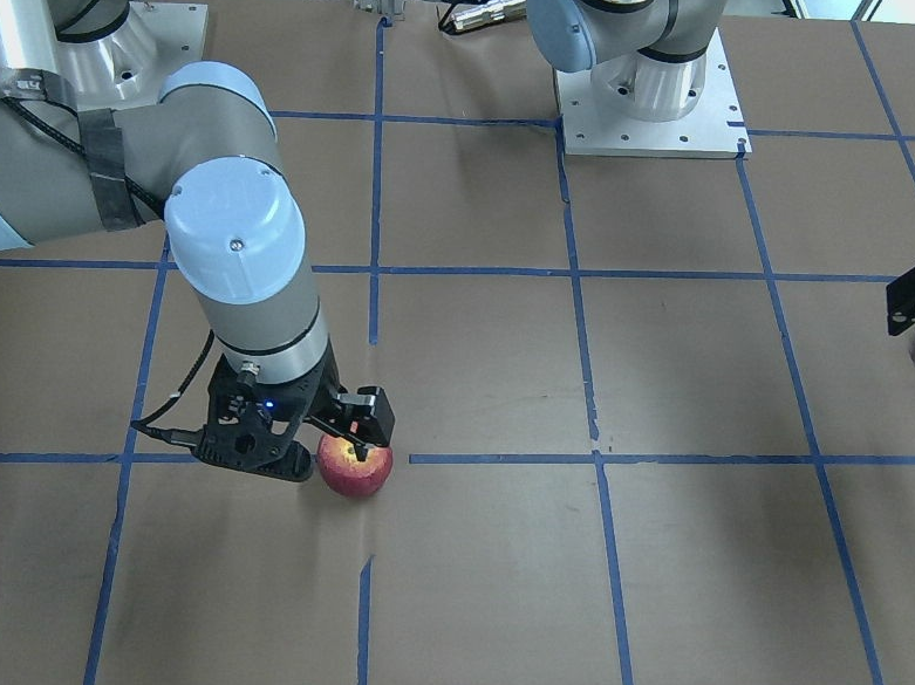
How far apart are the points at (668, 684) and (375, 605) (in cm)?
28.3
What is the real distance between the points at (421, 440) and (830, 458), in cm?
43.8
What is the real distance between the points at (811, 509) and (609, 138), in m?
0.527
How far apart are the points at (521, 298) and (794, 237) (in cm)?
36.9
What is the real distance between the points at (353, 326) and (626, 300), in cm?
32.3
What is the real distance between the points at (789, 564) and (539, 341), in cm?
34.6
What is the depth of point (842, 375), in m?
0.929
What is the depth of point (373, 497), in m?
0.830
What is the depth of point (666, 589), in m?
0.800
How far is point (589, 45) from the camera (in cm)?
90.5
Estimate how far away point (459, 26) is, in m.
1.166
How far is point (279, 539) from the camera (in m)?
0.805
